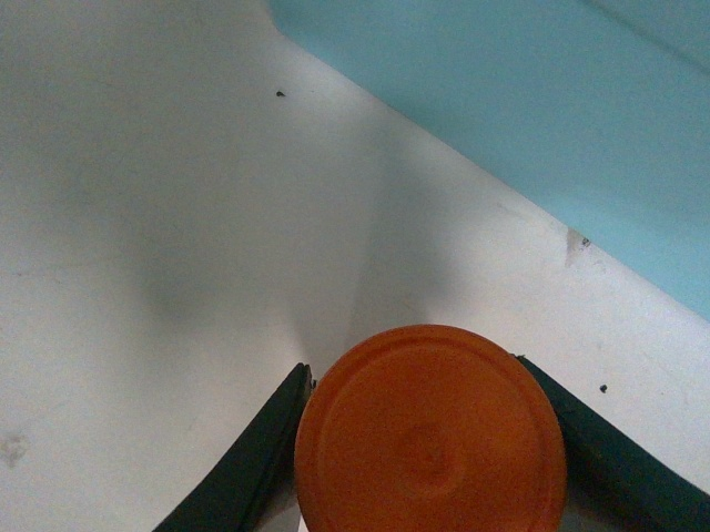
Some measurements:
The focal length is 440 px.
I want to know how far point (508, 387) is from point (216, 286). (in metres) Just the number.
0.116
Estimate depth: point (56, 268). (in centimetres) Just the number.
16.2
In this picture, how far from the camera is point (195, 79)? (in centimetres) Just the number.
18.3
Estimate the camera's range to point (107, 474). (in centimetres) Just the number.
14.7
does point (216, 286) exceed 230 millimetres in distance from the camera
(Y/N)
N
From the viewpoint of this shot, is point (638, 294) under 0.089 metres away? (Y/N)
N
